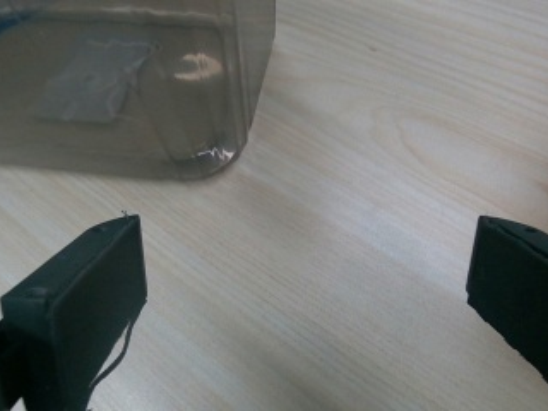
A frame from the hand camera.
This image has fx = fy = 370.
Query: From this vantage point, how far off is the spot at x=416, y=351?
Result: 137 mm.
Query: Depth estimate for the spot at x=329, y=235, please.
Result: 161 mm.
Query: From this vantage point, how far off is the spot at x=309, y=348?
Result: 140 mm.
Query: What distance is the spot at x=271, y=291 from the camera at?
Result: 151 mm.
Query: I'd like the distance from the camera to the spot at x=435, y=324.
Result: 141 mm.
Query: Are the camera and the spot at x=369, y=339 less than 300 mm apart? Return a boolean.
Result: True
